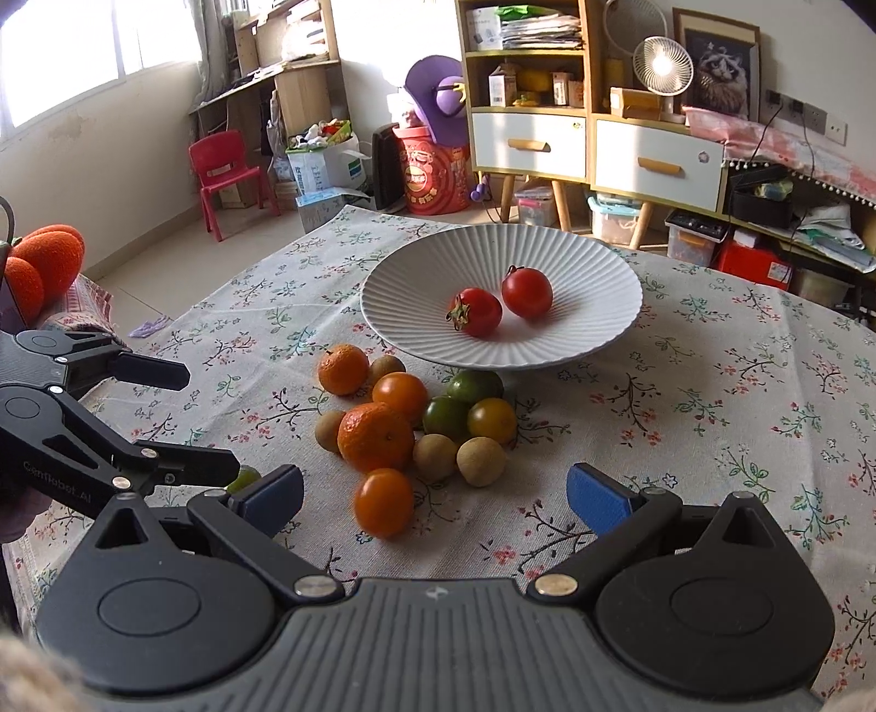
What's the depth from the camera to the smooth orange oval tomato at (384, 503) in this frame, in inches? About 7.4 in
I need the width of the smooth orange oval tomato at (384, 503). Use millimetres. About 30 mm
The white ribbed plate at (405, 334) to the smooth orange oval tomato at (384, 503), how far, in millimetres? About 117 mm
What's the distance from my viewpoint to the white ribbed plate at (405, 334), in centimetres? About 26.5 cm
